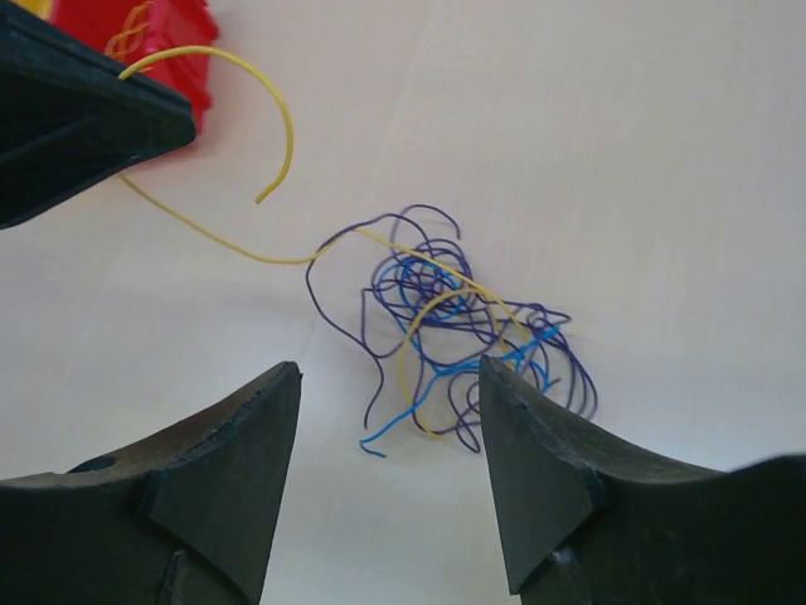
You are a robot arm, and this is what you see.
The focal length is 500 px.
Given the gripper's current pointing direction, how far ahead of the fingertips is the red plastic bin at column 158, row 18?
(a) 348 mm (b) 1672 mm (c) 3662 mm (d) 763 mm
(a) 348 mm
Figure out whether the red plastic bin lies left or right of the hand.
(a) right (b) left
(b) left
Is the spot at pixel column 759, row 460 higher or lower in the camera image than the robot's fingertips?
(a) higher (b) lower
(b) lower
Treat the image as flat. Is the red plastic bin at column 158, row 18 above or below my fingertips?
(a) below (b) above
(b) above
